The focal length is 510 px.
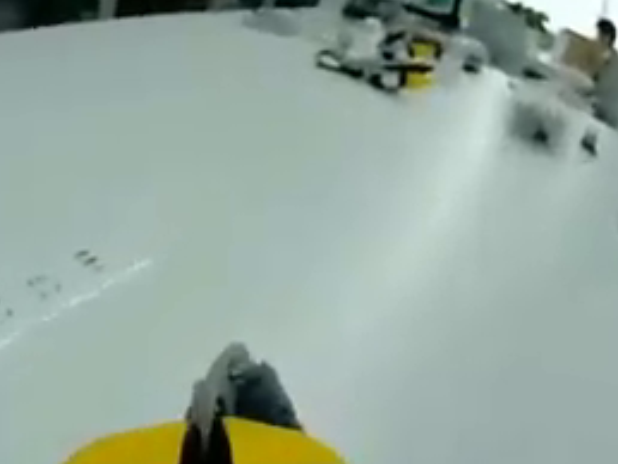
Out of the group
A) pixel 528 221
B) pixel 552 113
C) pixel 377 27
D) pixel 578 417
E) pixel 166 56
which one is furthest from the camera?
pixel 377 27

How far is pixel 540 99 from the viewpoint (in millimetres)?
928

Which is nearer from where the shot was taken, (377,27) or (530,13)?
(377,27)

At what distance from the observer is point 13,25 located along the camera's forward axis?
2.243m

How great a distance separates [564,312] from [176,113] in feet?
1.652

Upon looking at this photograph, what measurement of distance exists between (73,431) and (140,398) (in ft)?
0.146

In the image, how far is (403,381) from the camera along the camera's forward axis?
1.117ft

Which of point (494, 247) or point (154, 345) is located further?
point (494, 247)

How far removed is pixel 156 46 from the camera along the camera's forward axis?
0.836 meters

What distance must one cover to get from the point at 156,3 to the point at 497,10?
2.145m

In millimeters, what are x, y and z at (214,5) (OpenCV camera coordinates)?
(-667, -1717, 3552)

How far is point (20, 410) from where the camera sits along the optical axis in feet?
0.753

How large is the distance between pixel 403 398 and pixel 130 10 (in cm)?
311.8

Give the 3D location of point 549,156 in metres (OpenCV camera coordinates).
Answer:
(0.489, -0.138, 0.933)

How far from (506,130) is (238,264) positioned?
2.592 ft

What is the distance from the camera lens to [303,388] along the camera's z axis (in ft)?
1.021

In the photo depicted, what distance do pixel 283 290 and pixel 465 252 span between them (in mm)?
227

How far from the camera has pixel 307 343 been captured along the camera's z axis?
345mm

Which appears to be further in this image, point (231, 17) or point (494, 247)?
point (231, 17)

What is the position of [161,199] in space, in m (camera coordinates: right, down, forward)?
(-0.130, -0.028, 0.437)

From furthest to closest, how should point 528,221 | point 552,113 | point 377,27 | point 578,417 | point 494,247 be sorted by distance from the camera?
point 377,27
point 552,113
point 528,221
point 494,247
point 578,417

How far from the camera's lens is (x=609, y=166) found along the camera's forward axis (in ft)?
3.467

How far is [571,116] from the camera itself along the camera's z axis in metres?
0.932
